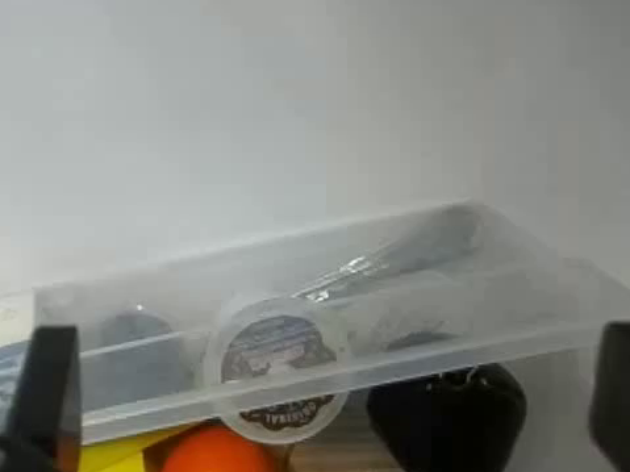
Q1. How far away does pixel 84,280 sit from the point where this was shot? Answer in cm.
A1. It's roughly 36.1 cm from the lens.

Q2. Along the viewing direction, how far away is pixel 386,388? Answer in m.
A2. It's about 0.374 m away.

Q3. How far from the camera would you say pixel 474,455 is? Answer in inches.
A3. That's 14.5 in.

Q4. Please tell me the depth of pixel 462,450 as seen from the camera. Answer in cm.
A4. Estimated at 36.6 cm.

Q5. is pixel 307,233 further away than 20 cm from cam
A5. Yes.

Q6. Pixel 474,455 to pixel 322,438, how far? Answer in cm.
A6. About 7.2 cm, straight-line.

